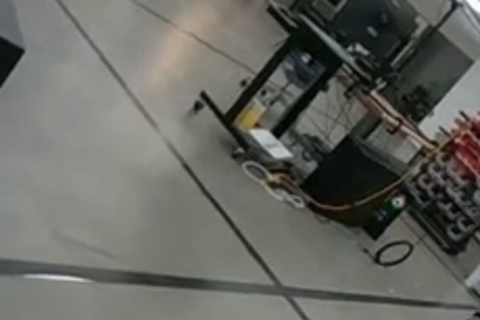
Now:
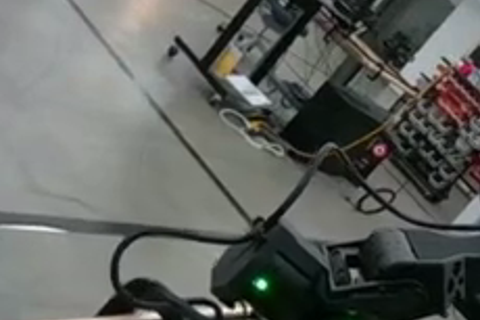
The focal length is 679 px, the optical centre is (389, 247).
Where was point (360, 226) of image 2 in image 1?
[377, 279]
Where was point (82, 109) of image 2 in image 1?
[110, 162]
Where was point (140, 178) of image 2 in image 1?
[164, 229]
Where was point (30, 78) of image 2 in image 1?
[61, 131]
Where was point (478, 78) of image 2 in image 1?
out of view
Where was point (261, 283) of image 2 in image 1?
moved
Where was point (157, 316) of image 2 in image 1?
out of view
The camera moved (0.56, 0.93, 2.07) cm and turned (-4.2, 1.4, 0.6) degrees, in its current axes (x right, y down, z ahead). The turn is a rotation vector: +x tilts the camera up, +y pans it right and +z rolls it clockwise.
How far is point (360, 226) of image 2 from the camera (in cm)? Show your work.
In image 1: (377, 279)
Lens distortion: small
With the camera's turn undone = (377, 279) rotated by (4.2, -1.4, -0.6) degrees = (360, 229)
Parallax in y = 229 - 226 = 3 px, too small to triangulate
Depth by eye: about 458.7 cm
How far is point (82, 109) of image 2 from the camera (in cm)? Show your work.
In image 1: (110, 162)
Lens distortion: small
With the camera's turn undone = (110, 162) rotated by (4.2, -1.4, -0.6) degrees = (86, 113)
Parallax in x = 86 - 82 = 4 px, too small to triangulate
Depth by eye: about 309.9 cm
